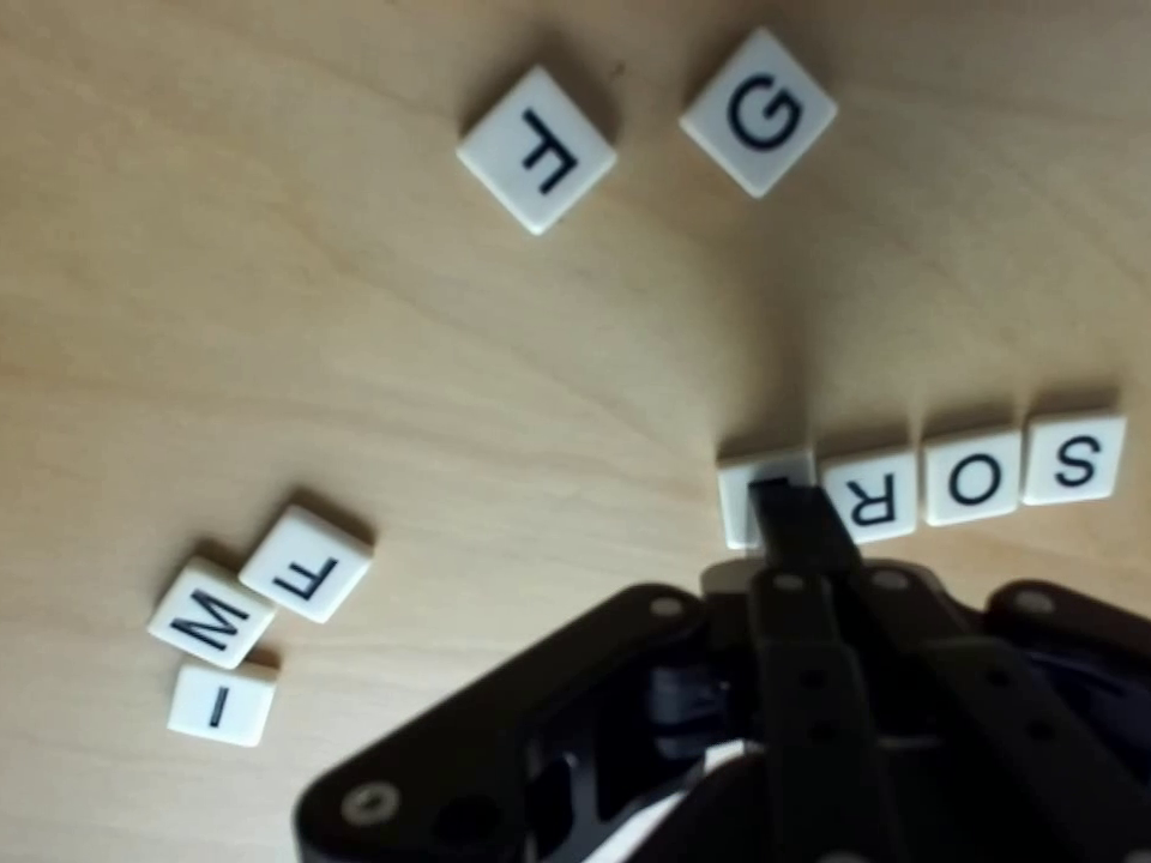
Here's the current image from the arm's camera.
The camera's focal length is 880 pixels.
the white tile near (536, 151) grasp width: 0.7 inches
